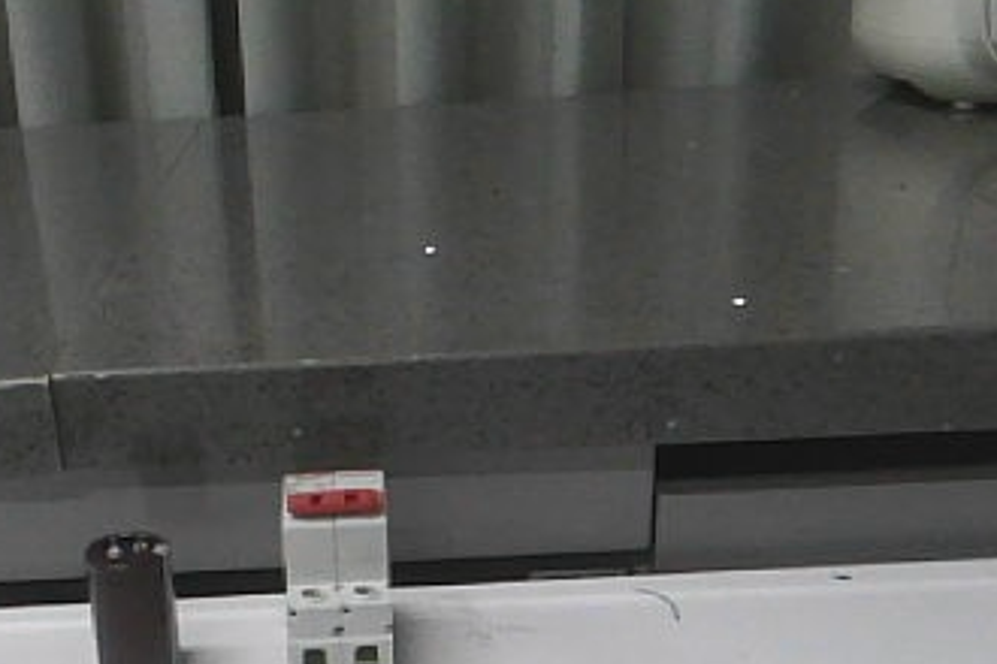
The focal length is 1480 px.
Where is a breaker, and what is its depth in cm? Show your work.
Pixel: (339, 620)
Edge pixels: (288, 595), (388, 590)
Apparent span = √((388 - 288)² + (595 - 590)²) = 100 px
Actual span ≈ 3.3 cm
Distance = focal length · actual span / apparent span = 1480 · 3.3 / 100 = 48.8 cm
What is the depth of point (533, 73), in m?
1.129
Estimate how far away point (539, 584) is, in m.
0.583
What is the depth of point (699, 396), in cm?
55.2
